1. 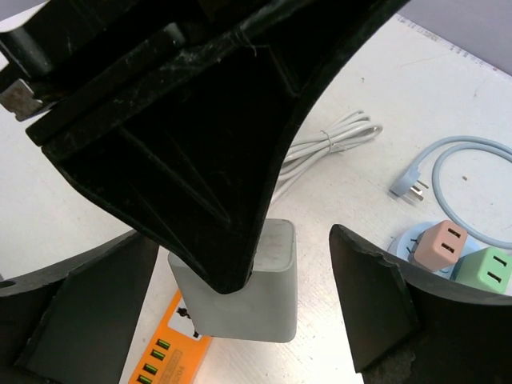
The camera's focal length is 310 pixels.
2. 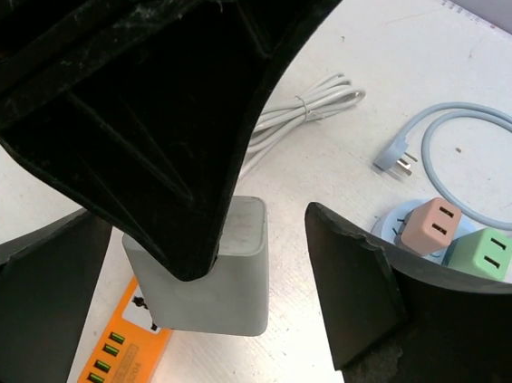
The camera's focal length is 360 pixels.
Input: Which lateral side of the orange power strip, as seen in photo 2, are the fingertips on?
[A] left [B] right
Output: B
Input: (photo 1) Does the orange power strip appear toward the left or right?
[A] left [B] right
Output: A
